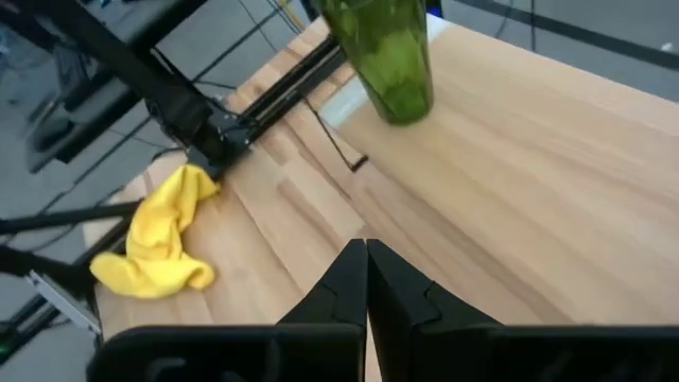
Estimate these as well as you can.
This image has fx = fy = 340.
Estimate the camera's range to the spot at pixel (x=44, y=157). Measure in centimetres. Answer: around 87.8 centimetres
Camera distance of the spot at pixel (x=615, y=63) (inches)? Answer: around 50.0 inches
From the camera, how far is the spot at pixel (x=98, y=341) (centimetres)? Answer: around 59.5 centimetres
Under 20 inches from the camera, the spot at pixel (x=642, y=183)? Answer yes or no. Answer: yes
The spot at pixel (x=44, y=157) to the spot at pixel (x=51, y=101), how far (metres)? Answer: around 0.206 metres
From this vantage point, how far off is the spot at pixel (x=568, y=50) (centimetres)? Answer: around 137.3 centimetres
